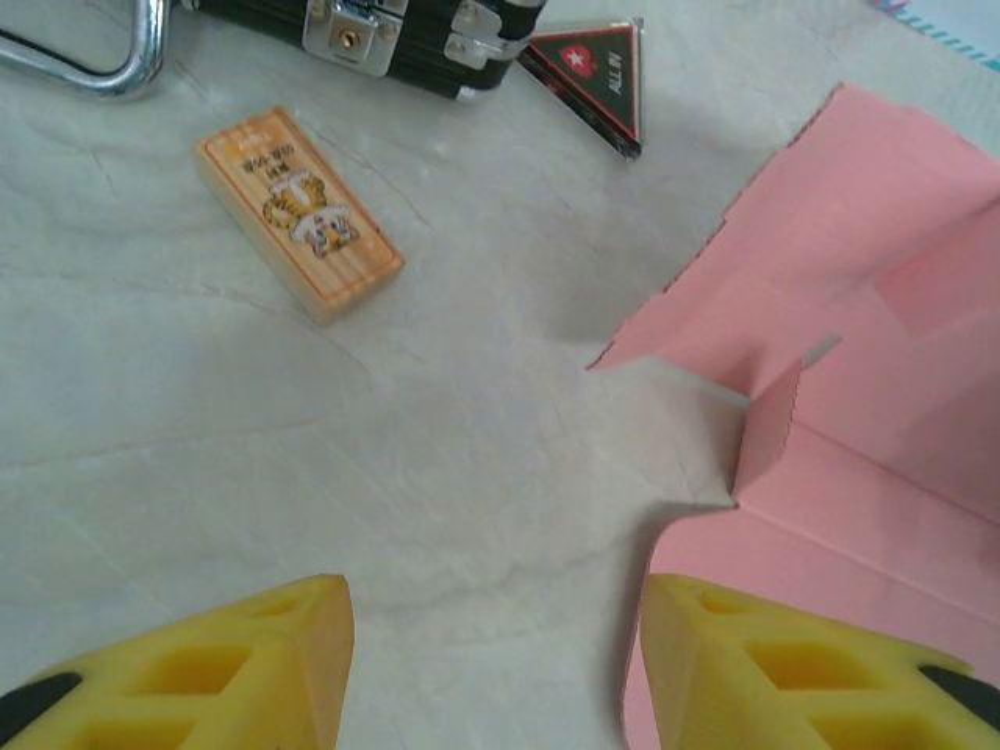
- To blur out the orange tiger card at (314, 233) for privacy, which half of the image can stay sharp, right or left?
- right
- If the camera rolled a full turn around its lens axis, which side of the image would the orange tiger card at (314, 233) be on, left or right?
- left
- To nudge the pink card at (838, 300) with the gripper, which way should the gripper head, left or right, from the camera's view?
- right
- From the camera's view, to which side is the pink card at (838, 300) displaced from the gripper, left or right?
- right
